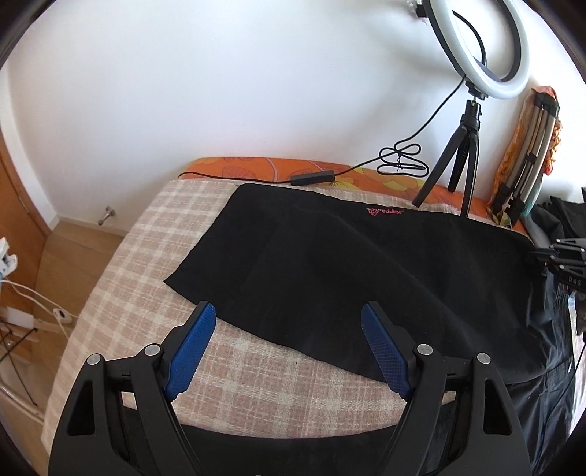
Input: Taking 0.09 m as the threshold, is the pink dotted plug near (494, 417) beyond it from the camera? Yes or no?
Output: I don't see a pink dotted plug.
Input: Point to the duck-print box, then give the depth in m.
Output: This image doesn't seem to have a duck-print box in it.
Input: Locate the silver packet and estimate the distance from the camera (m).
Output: I can't see the silver packet here.
Input: Where in the image can you see the plaid blanket?
Output: (121, 293)
Input: How much distance separates the camera from the point at (368, 219)? I need it in m.
Output: ~0.274 m.
Input: Range to the point at (182, 206)? I need it in m.
Output: ~0.313 m.
